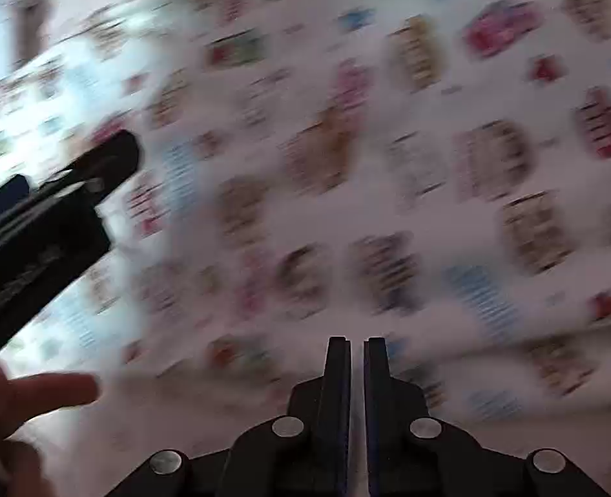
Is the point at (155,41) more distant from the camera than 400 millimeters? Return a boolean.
False
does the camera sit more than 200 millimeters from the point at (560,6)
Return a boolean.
False
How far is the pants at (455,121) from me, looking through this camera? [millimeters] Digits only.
137
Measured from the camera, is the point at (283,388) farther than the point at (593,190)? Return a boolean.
True
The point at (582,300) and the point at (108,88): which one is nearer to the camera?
point at (582,300)
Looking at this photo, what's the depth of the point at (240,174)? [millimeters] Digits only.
171
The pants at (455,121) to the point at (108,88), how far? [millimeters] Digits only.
190
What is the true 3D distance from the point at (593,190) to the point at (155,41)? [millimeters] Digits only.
226
